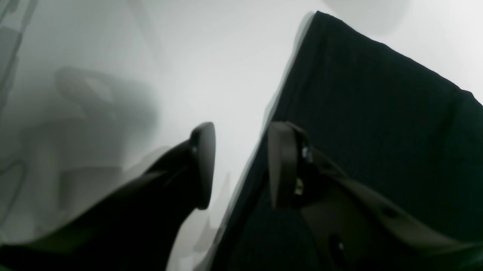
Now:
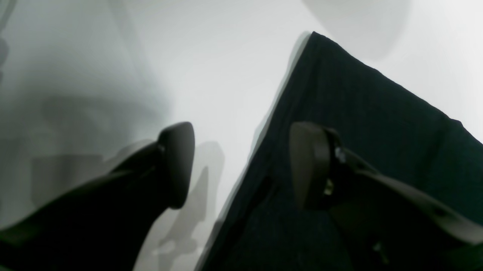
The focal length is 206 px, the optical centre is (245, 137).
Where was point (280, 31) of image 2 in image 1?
[284, 12]
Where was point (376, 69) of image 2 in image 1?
[383, 43]
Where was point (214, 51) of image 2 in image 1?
[223, 36]
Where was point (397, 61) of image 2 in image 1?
[405, 34]
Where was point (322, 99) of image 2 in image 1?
[329, 76]
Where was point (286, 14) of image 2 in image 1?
out of view
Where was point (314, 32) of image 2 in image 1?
[318, 12]
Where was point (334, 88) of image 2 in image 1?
[341, 64]
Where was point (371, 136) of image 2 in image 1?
[381, 109]
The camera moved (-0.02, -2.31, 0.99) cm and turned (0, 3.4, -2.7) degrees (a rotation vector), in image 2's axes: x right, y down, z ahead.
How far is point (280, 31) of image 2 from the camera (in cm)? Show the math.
In image 1: (284, 12)
Lens distortion: small
Without the rotation = (284, 12) rotated by (0, -3.4, 2.7) degrees = (277, 15)
Parallax in y = 15 − 31 = -16 px
Pixels from centre = 15 − 137 = -122 px
Depth = (focal length × move down − pixels from centre × move ahead) / parallax = (206 × (-2.31) − (-122) × 0.99) / (-16) = (-475.86 − (-120.78)) / (-16) = -355.08 / (-16) = 22.2 cm
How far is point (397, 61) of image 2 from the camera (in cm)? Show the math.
In image 1: (405, 34)
Lens distortion: small
Without the rotation = (405, 34) rotated by (0, -3.4, 2.7) degrees = (391, 45)
Parallax in y = 45 − 61 = -16 px
Pixels from centre = 45 − 137 = -92 px
Depth = (focal length × move down − pixels from centre × move ahead) / parallax = (206 × (-2.31) − (-92) × 0.99) / (-16) = (-475.86 − (-91.08)) / (-16) = -384.78 / (-16) = 24.0 cm
